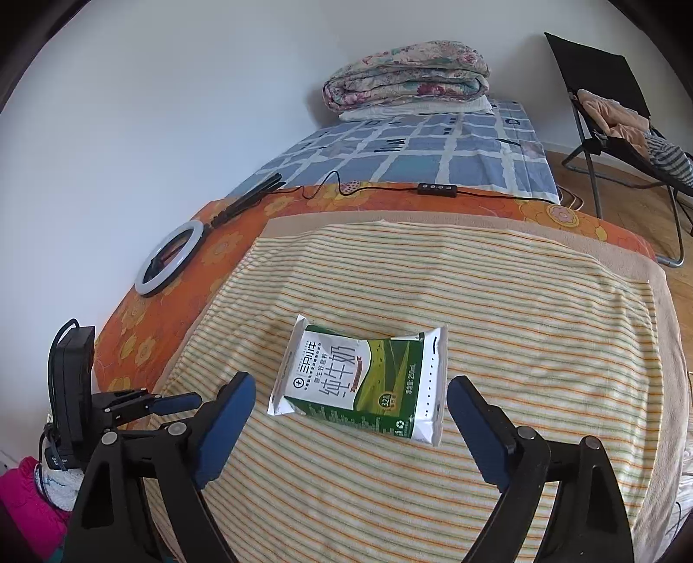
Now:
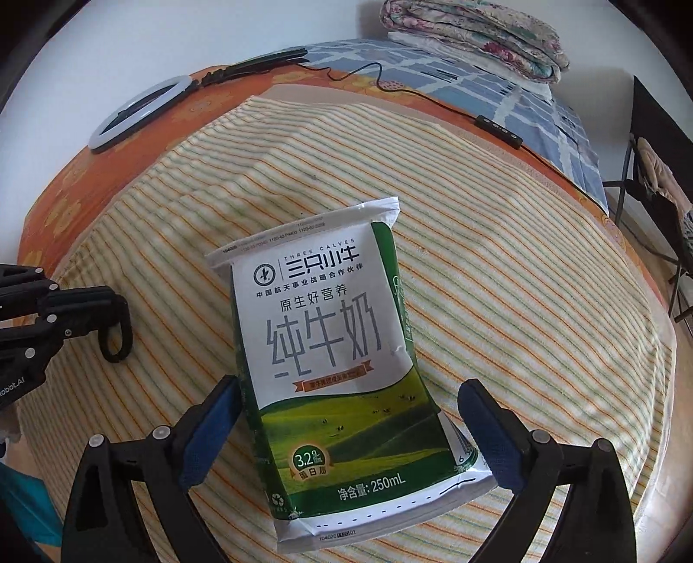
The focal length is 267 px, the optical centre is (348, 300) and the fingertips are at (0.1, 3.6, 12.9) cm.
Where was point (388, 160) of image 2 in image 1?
[353, 266]
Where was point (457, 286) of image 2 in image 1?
[407, 331]
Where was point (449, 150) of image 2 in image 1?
[392, 238]
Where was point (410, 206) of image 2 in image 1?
[371, 293]
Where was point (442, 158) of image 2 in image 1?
[388, 247]
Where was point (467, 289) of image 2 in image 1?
[413, 330]
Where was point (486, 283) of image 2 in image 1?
[425, 322]
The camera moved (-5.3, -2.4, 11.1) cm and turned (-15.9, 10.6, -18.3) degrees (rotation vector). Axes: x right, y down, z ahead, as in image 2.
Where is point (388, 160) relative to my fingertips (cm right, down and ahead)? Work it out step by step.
Match in image 1: (353, 266)
Lens distortion: too large to triangulate
Depth ≈ 18.0 cm
Right of the camera ≈ 3.0 cm
Down from the camera ≈ -10.6 cm
Offset = (right, down, depth) - fingertips = (3.0, -10.6, 18.0) - (0.1, 3.6, 12.9) = (2.9, -14.2, 5.1) cm
Between the fingers? no
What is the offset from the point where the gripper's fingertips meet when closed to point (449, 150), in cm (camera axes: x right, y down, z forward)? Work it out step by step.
Match in image 1: (392, 238)
Lens distortion: too large to triangulate
Depth ≈ 19.0 cm
Right of the camera ≈ 8.6 cm
Down from the camera ≈ -12.9 cm
Offset = (right, down, depth) - fingertips = (8.6, -12.9, 19.0) - (0.1, 3.6, 12.9) = (8.5, -16.5, 6.1) cm
Between the fingers? no
